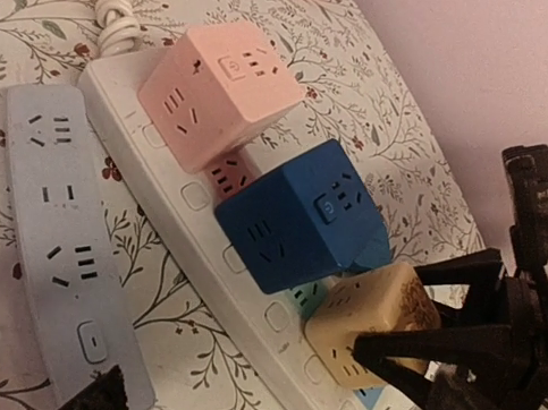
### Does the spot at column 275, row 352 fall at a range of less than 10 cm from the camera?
No

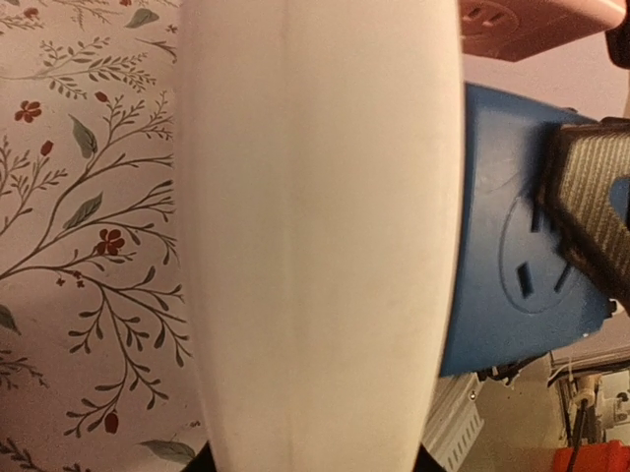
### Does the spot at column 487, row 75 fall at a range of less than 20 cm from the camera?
No

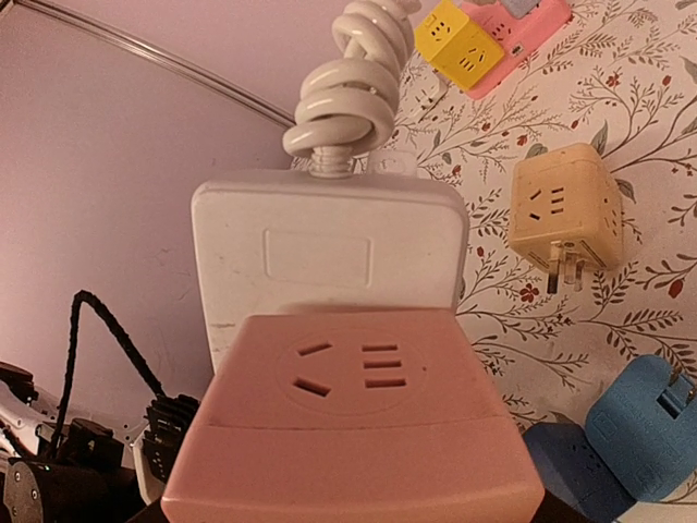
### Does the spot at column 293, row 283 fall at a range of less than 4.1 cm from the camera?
No

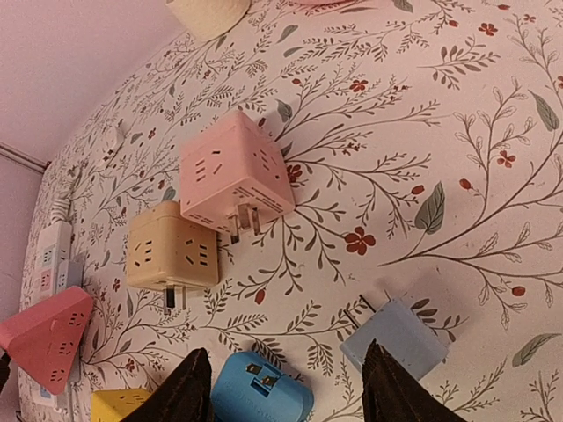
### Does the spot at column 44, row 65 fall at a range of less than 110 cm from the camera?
Yes

